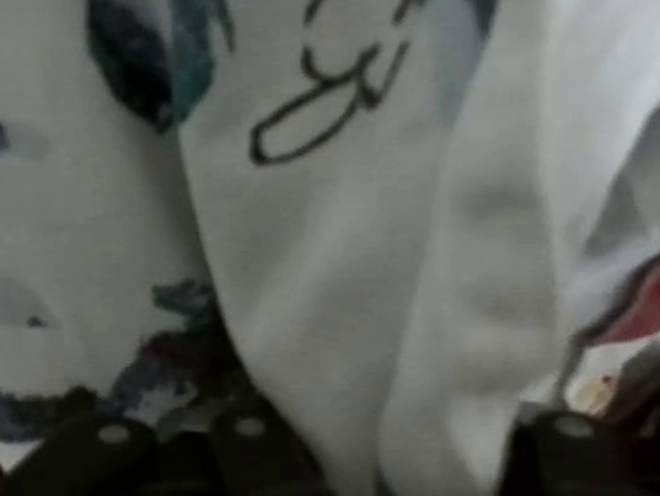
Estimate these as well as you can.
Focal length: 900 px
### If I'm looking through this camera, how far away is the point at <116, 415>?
around 4.9 inches

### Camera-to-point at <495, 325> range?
around 4.7 inches

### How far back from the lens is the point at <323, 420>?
around 4.8 inches

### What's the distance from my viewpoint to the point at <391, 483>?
around 4.8 inches

